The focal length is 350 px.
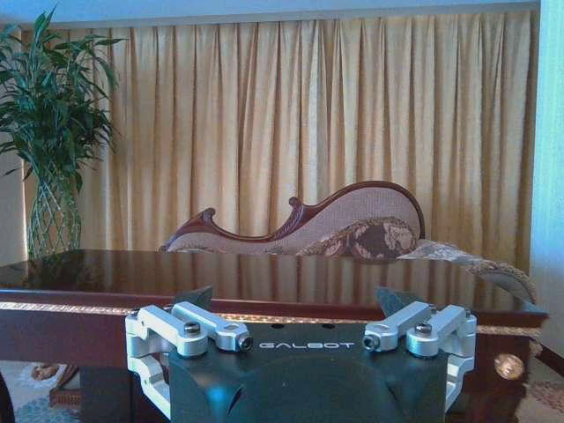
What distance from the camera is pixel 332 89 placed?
269.3 cm

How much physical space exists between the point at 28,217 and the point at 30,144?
1.103 metres

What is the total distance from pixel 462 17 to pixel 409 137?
0.971 meters

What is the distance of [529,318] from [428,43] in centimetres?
259.8

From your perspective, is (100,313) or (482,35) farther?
(482,35)

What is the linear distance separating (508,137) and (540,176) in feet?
1.977

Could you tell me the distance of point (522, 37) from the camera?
100.00 inches

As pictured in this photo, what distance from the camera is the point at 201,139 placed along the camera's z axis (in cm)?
279.9

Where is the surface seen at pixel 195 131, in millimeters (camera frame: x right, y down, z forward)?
(-681, -667, 2802)

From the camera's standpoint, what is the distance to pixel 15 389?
67.52 inches

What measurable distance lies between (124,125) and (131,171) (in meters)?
0.382

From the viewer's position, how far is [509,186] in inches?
102.17

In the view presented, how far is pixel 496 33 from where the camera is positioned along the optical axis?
2557 millimetres

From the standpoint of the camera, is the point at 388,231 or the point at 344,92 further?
the point at 344,92

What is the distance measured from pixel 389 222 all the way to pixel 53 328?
1647mm

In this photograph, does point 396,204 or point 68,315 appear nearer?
point 68,315

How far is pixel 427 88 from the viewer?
260.6 centimetres

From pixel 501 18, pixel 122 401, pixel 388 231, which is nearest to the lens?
pixel 122 401

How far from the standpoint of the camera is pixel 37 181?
218.5cm

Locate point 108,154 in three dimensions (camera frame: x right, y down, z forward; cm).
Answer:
(-141.2, -49.0, 284.5)

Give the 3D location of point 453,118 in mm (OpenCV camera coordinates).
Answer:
(1332, -727, 2617)

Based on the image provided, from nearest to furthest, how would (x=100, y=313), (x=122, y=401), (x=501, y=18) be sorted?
(x=100, y=313)
(x=122, y=401)
(x=501, y=18)

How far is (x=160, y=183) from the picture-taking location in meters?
2.839
